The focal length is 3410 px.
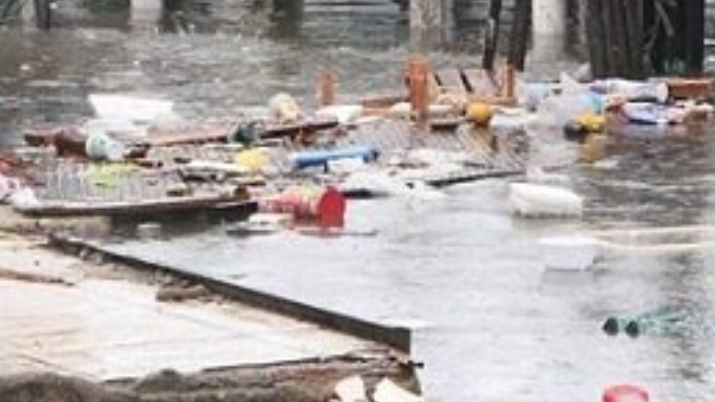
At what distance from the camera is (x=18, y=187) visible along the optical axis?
12422 mm

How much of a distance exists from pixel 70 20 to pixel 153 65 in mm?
2776

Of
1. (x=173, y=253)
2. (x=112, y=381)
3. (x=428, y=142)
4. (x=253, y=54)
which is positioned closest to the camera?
(x=112, y=381)

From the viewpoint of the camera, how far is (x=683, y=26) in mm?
16646

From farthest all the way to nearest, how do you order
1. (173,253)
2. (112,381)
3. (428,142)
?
1. (428,142)
2. (173,253)
3. (112,381)

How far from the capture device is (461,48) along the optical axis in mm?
18507

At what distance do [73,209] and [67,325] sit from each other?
2.43 m

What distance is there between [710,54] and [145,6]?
4314 millimetres

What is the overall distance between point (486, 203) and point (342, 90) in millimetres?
3737

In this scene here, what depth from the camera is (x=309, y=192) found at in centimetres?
1225

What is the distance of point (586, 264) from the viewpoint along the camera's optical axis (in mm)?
10976

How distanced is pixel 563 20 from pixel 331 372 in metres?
10.3

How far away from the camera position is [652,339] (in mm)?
9844

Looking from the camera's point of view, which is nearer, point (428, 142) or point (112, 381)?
point (112, 381)

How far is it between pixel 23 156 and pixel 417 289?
10.7 feet

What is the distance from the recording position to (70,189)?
12367mm

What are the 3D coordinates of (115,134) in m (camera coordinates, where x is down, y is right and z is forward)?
(-0.27, -0.98, 13.84)

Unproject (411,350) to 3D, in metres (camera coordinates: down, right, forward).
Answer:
(0.42, 0.15, 9.53)

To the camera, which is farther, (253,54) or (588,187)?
(253,54)

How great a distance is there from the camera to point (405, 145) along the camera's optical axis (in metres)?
13.7

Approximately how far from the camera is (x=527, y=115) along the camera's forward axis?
14.7 meters

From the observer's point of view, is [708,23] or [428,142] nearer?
[428,142]

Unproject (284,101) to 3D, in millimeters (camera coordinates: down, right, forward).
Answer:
(-421, -310, 14396)
